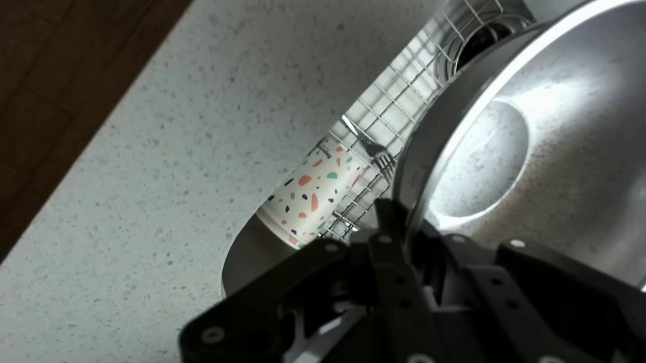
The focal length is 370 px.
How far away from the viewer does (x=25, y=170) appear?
1180 millimetres

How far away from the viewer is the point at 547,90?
0.193 m

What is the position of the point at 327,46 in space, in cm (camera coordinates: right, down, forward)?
(0.1, -7.4, 19.9)

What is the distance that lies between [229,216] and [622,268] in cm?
23.2

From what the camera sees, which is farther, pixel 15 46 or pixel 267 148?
pixel 15 46

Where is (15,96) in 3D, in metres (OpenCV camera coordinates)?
(-0.905, -0.254, 1.083)

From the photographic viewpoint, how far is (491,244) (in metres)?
0.227

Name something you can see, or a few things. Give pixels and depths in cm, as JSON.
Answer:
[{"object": "patterned cup", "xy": [315, 188], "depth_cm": 40.8}, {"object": "fork", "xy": [373, 147], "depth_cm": 48.2}]

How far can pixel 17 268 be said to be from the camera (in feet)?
0.737

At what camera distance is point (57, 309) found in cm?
24.4

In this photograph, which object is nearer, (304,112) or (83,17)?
(304,112)

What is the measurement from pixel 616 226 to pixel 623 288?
141mm

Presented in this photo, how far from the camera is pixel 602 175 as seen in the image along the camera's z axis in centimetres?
21.0

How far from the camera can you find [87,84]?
1.102 metres

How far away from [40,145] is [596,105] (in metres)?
1.413

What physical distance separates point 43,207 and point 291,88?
15.7 cm

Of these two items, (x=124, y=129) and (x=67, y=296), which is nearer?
(x=124, y=129)

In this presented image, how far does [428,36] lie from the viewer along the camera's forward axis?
1.428ft
